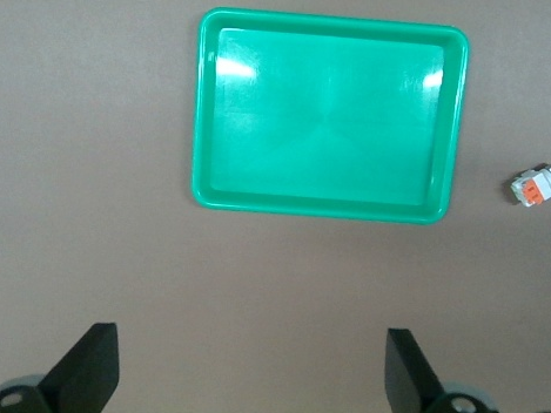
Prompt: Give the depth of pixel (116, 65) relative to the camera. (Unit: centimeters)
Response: 58 cm.

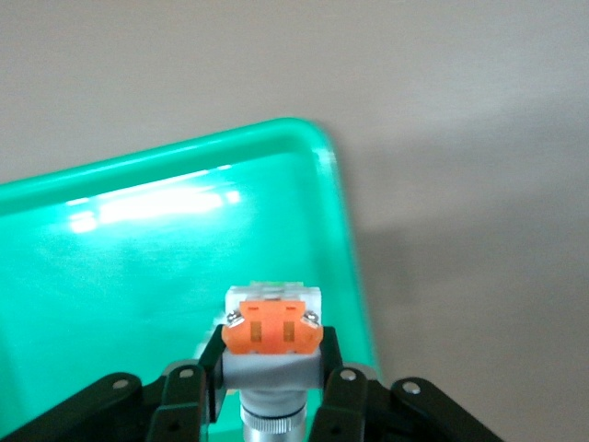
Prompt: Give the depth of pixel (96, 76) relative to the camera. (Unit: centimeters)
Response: 26 cm.

